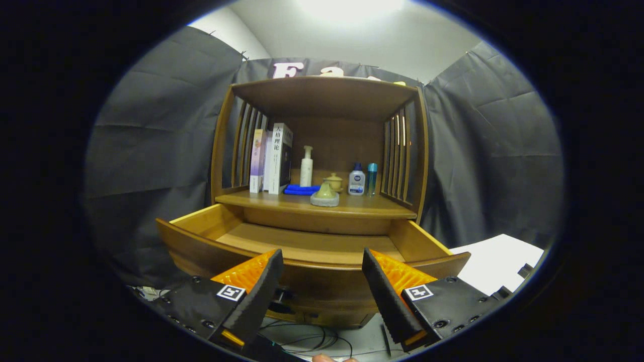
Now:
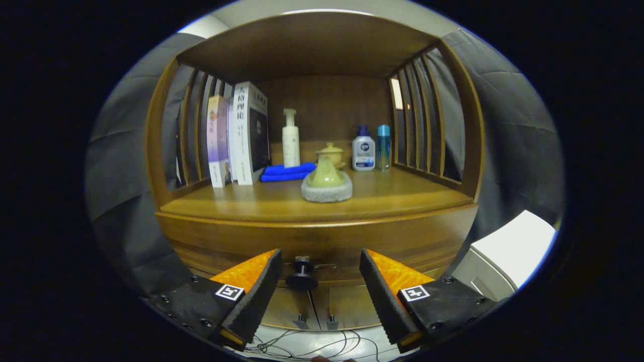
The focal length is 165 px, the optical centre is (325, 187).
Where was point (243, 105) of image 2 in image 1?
[279, 140]
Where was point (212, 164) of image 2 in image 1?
[253, 176]
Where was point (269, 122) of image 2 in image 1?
[292, 152]
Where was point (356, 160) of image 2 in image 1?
[350, 187]
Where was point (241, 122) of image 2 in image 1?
[276, 152]
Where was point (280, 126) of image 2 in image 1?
[300, 158]
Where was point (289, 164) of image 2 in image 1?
[303, 184]
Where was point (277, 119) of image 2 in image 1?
[298, 152]
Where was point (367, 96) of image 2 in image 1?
[366, 138]
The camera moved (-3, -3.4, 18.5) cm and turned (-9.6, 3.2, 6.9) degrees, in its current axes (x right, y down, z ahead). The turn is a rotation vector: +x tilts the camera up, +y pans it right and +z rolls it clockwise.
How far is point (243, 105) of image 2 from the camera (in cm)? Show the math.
Same point in image 1: (279, 140)
Lens distortion: too large to triangulate
Depth ≈ 26.9 cm
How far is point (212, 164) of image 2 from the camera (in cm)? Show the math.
Same point in image 1: (253, 176)
Lens distortion: too large to triangulate
Depth ≈ 28.7 cm
